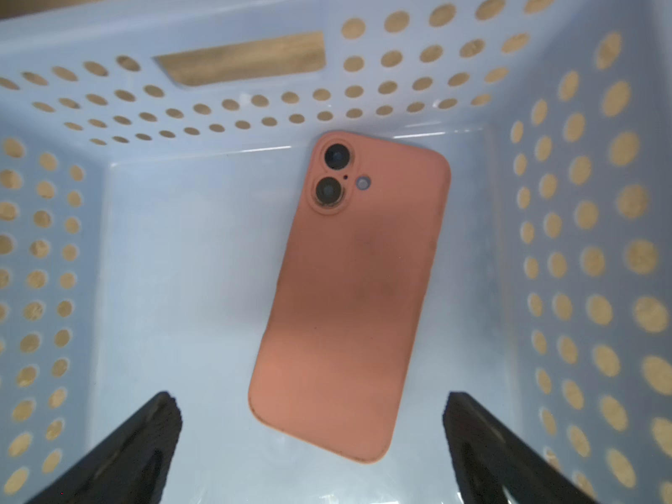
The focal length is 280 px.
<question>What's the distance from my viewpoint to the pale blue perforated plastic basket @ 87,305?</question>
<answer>About 156 millimetres.</answer>
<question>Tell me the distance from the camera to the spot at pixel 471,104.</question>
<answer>About 146 millimetres.</answer>
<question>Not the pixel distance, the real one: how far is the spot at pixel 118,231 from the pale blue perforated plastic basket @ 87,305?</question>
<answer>About 45 millimetres.</answer>
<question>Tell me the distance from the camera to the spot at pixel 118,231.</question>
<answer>About 170 millimetres.</answer>
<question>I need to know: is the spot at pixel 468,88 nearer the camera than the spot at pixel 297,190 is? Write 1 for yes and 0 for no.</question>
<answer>1</answer>
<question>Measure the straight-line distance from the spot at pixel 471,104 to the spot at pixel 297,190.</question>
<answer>About 98 millimetres.</answer>
